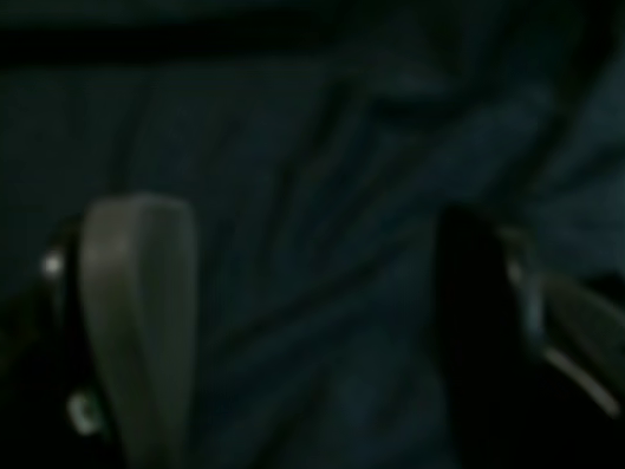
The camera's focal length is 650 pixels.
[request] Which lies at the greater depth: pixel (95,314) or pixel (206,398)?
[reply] pixel (206,398)
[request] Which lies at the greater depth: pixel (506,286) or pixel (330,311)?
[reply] pixel (330,311)
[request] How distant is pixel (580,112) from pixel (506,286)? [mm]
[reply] 116
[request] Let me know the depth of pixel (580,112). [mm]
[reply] 181
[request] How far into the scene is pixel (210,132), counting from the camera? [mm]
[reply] 183
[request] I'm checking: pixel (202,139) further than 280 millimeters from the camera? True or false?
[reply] False
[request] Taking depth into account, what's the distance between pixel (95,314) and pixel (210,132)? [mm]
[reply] 110
